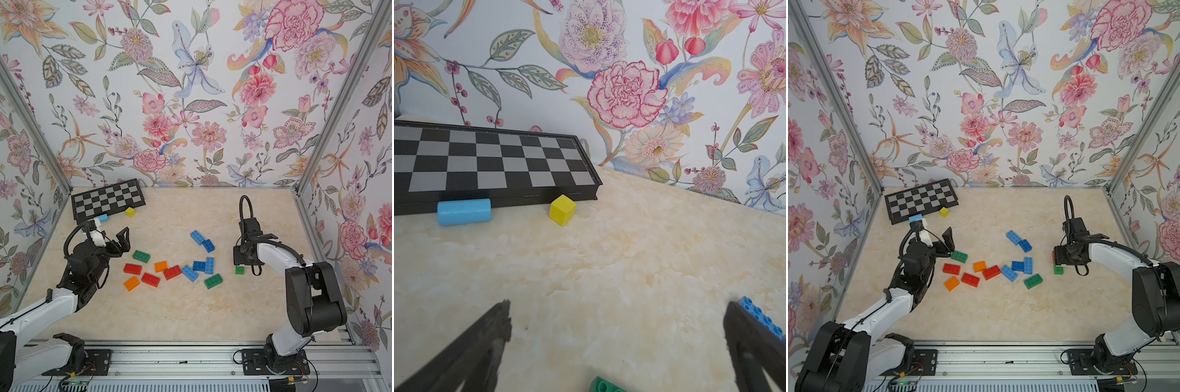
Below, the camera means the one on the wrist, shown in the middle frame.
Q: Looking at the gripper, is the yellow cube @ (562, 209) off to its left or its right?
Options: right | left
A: left
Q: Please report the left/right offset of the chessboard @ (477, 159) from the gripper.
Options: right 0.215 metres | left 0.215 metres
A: left 0.215 metres
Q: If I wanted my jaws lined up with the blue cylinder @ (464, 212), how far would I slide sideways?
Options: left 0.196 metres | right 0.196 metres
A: left 0.196 metres
